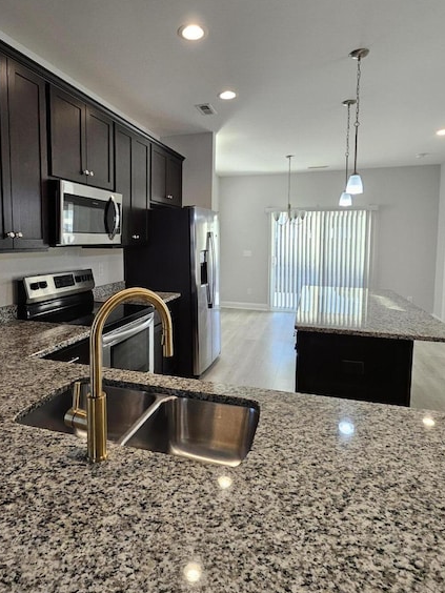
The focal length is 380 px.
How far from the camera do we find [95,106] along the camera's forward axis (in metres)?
2.60

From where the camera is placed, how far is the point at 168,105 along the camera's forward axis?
3.28 meters

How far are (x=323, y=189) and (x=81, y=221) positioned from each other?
5440mm

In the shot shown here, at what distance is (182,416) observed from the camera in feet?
4.04

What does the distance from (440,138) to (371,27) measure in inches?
124

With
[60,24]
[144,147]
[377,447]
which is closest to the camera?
[377,447]

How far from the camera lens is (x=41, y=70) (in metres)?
2.07

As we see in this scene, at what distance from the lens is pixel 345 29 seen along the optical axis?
2.20m

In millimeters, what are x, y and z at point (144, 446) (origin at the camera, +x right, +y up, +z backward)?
(-254, -475, -1236)

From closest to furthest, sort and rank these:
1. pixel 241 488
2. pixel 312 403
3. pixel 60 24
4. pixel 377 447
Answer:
pixel 241 488 → pixel 377 447 → pixel 312 403 → pixel 60 24

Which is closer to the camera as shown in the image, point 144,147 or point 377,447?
point 377,447

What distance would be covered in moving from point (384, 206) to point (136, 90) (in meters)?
5.08

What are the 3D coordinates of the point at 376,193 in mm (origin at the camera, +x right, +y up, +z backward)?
(2594, 1783, -6691)

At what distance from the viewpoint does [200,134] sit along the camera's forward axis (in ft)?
13.6

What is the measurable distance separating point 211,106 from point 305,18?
140cm

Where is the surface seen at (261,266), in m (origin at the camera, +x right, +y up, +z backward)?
(0.72, 0.60, -7.39)

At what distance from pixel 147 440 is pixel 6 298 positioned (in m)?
1.62

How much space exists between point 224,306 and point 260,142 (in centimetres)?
362

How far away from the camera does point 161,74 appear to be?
2658mm

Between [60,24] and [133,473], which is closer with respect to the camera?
[133,473]

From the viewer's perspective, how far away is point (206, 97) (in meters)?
3.11

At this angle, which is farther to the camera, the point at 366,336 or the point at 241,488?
the point at 366,336

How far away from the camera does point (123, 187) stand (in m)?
3.05
